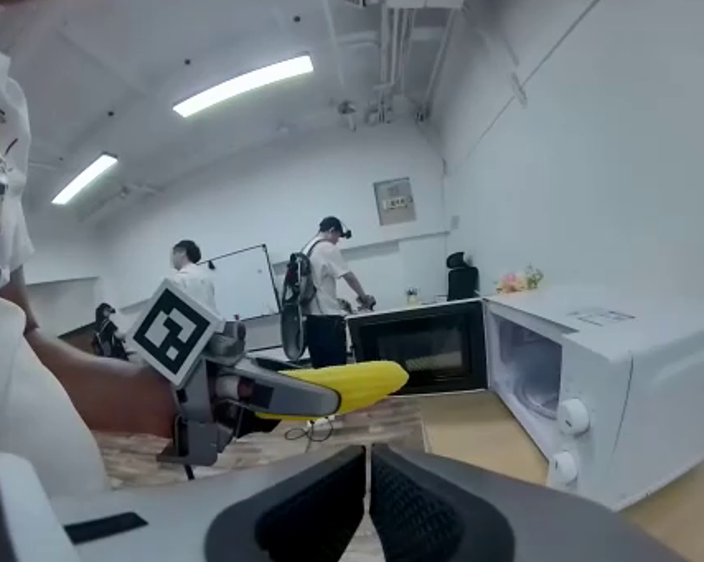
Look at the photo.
(1) which is deeper the corn seen at (371, 379) or the spot at (332, 172)
Solution: The spot at (332, 172)
(2) What's the length of the vector from the spot at (480, 208) to the corn seen at (371, 379)?
Solution: About 2.43m
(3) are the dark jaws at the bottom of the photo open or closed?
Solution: nearly closed
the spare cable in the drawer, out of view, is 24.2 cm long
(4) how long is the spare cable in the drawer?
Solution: the spare cable is 24.2 cm long.
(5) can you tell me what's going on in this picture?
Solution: a room with white walls where a few people are working with hand-held devices, with an open white microwave on the right and a yellow corn-like object held in another gripper near the middle.
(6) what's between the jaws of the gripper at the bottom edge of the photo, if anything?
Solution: nothing
